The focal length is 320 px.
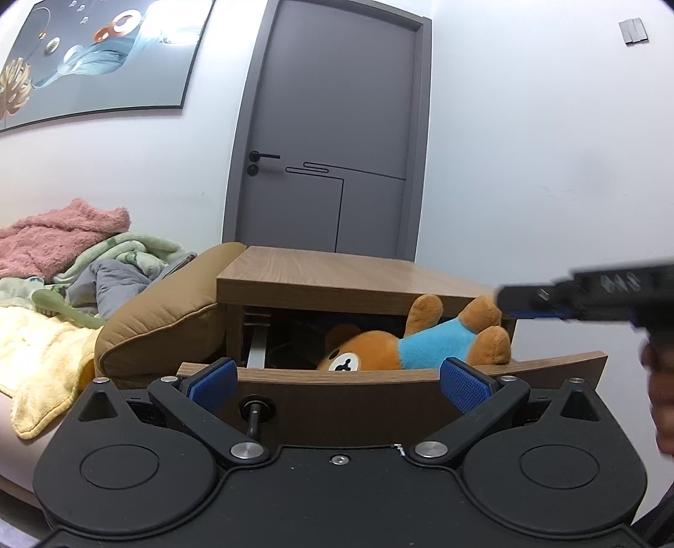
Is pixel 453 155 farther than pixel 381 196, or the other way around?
pixel 381 196

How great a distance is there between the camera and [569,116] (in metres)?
0.636

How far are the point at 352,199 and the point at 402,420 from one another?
4.587 feet

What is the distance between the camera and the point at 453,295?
0.342 metres

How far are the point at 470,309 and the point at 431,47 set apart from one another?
1752mm

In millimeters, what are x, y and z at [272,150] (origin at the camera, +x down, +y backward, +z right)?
(-610, -1346, -322)

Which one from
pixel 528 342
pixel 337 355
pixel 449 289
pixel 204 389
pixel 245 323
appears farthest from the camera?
pixel 528 342

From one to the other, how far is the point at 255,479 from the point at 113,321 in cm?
31.6

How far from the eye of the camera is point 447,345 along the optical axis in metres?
0.264

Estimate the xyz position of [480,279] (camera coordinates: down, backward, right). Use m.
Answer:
(-0.010, -1.080, 0.508)

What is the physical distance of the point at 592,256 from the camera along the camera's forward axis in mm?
613

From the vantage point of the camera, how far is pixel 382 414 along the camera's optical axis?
19.0 centimetres

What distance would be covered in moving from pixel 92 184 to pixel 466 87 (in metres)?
1.758

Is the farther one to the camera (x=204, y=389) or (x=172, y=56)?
(x=172, y=56)

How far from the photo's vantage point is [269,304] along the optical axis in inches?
11.64

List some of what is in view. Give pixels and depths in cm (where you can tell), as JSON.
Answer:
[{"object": "wooden tabletop", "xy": [337, 273]}, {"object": "drawer", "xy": [337, 390], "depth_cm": 17.9}]

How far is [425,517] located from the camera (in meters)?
0.041

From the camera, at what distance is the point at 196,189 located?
48.83 inches
